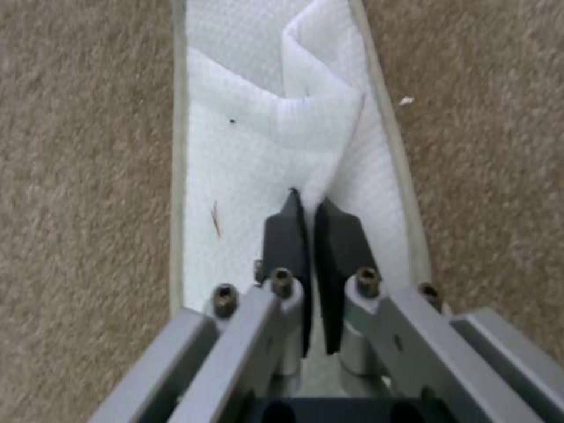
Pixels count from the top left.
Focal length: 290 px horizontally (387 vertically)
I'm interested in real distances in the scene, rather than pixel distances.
As the crow flies, pixel [251, 186] to pixel [440, 75] is 106mm.
The distance of pixel [110, 280] from pixel [51, 207] is about 51mm.
Pixel [110, 280] has a depth from the camera of 151mm.
Pixel [515, 66] lies at roughly 136mm from the camera.
